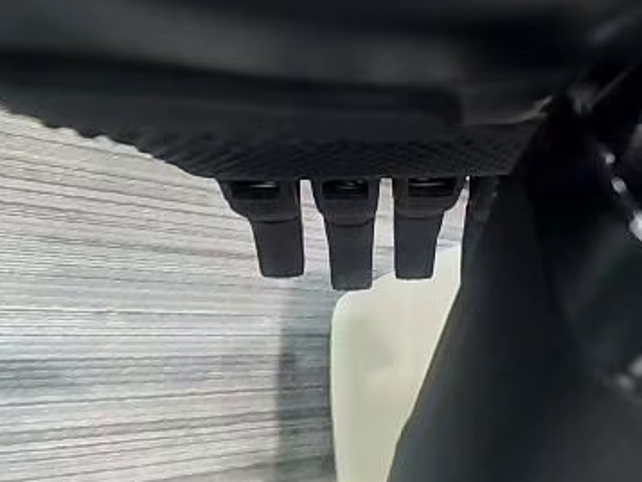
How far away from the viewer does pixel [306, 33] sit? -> Around 2.3 inches.
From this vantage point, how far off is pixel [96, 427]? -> Around 23.1 inches.
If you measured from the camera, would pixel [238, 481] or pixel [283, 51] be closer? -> Pixel [283, 51].
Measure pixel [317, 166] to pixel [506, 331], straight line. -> Around 1.6 inches.
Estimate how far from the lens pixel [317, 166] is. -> Around 3.6 inches.
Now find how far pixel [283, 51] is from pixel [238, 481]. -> Around 25.6 inches.
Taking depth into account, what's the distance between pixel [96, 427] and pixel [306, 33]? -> Around 23.9 inches.
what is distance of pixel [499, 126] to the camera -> Around 2.9 inches.
